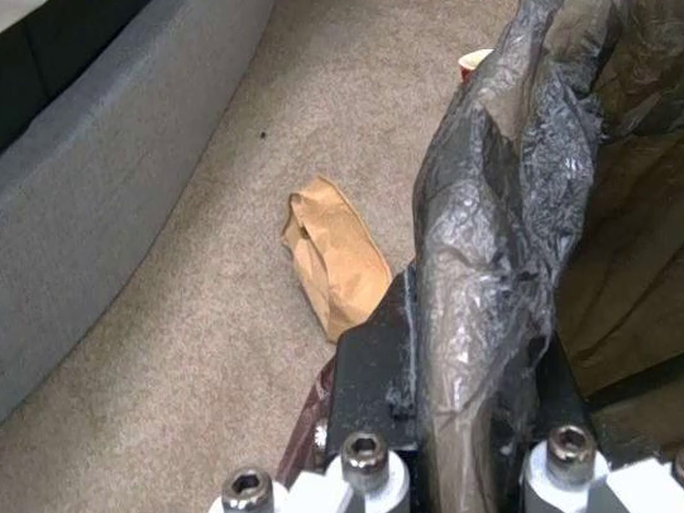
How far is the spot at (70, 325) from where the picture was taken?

I'd estimate 700 millimeters.

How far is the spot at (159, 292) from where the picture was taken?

I'd estimate 762 millimeters.

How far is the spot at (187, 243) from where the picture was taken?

I'd estimate 810 millimeters.

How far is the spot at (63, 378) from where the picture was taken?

I'd estimate 693 millimeters.

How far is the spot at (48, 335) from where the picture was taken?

I'd estimate 678 millimeters.

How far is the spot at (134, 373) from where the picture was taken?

I'd estimate 696 millimeters.

